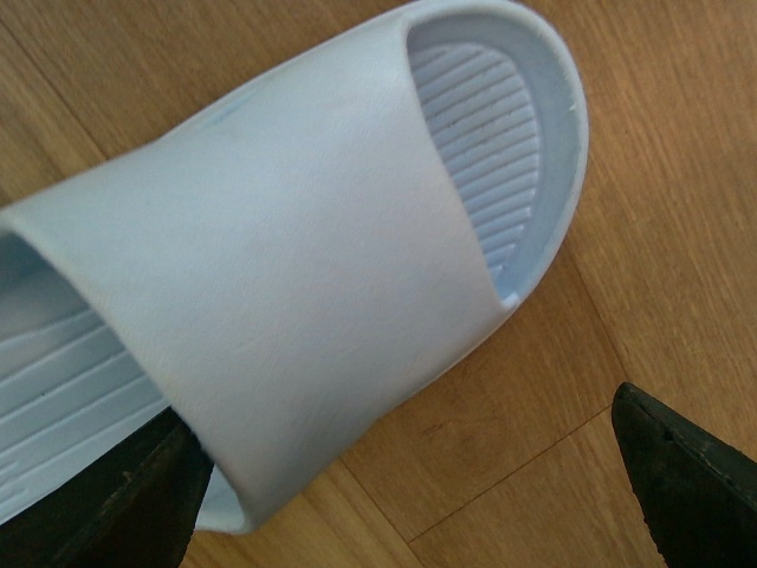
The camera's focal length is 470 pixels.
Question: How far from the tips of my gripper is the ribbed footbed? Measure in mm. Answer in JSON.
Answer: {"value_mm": 74}

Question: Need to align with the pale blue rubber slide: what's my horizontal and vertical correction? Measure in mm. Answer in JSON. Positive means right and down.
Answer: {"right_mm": -23, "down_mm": -29}

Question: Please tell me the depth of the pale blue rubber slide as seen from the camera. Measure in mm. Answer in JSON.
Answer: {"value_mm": 86}

